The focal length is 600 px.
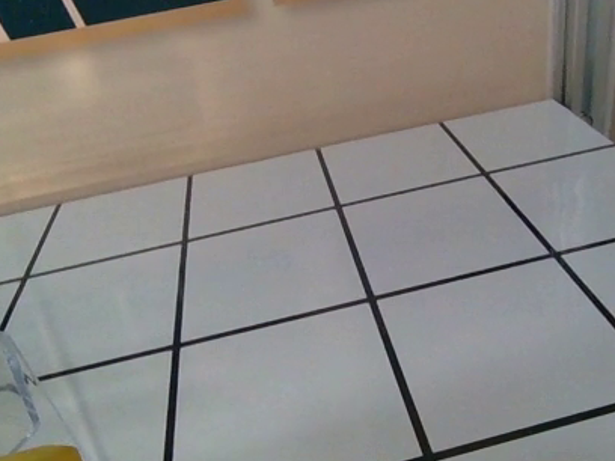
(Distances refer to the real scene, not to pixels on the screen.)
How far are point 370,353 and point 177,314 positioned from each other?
0.11 metres

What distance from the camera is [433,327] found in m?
0.27

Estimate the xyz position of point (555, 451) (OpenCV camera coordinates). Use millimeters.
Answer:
(90, 80, 206)

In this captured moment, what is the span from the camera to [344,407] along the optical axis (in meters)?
0.24

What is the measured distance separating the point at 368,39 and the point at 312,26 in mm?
45

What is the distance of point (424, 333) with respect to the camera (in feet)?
0.89

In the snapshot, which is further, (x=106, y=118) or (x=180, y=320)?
(x=106, y=118)

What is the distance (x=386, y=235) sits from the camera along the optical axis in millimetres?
346

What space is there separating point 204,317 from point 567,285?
185mm

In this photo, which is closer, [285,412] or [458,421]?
[458,421]

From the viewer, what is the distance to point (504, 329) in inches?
10.37

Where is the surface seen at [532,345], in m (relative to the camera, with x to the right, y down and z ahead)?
(0.099, 0.050, 0.251)

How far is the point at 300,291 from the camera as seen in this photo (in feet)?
1.04

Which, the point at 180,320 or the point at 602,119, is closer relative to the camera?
the point at 180,320

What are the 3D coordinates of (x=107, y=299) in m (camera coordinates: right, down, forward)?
(-0.112, 0.039, 0.346)

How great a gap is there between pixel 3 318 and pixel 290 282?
0.17 metres

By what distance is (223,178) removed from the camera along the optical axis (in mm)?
451

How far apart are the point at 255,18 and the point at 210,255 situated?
0.640ft

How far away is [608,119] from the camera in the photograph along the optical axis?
47.6 centimetres

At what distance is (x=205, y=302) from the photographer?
1.067ft

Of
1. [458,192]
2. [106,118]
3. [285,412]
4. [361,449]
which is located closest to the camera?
[361,449]

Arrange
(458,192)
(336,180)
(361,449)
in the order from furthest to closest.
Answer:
(336,180) → (458,192) → (361,449)

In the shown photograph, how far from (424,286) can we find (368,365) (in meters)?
0.06
